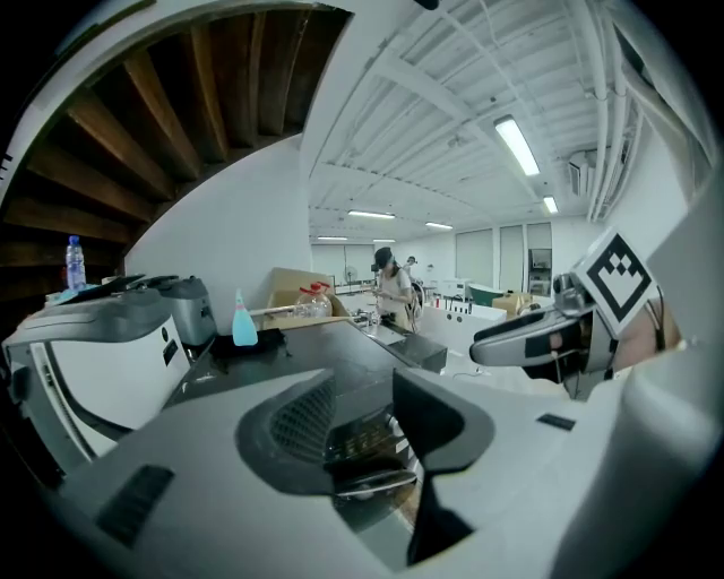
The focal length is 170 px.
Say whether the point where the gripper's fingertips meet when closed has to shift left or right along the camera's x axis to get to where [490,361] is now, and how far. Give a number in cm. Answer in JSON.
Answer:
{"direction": "right", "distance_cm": 10.7}

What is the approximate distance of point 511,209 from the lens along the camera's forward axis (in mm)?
3403

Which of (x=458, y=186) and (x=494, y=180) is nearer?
(x=494, y=180)

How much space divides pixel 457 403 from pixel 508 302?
4.59 m

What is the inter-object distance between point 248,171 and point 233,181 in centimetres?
16.0

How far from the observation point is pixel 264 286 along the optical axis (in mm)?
1428

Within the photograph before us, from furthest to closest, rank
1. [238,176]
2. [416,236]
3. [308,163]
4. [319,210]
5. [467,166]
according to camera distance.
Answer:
1. [416,236]
2. [319,210]
3. [467,166]
4. [308,163]
5. [238,176]

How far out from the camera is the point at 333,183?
275.2cm

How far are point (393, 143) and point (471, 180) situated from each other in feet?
5.59

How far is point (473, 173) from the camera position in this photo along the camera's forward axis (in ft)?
7.31

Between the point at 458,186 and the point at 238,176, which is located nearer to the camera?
the point at 238,176

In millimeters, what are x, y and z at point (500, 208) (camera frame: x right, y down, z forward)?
(3440, -2008, 3464)

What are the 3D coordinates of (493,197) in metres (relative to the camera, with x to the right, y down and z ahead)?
(2.772, -1.949, 2.935)

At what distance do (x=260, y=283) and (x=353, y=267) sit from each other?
199.66 inches

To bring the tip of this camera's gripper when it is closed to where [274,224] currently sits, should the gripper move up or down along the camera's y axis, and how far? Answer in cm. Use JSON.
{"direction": "up", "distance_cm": 63.3}

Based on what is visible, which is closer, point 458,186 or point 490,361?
point 490,361

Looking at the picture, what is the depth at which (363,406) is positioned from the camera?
0.907ft

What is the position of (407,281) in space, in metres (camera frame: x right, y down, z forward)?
(0.404, -0.060, 1.599)

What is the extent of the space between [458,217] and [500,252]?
176.1cm

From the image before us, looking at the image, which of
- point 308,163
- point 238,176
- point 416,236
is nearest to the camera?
point 238,176

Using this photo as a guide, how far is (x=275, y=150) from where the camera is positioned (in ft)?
4.15

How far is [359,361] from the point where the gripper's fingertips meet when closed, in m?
0.36

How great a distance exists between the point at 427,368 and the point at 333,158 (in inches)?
103.60

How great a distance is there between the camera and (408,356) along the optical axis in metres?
0.95

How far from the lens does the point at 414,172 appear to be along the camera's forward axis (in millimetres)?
2413

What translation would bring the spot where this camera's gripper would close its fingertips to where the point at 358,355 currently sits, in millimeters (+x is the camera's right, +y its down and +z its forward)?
(-29, 141, 357)

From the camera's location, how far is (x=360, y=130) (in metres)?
1.49
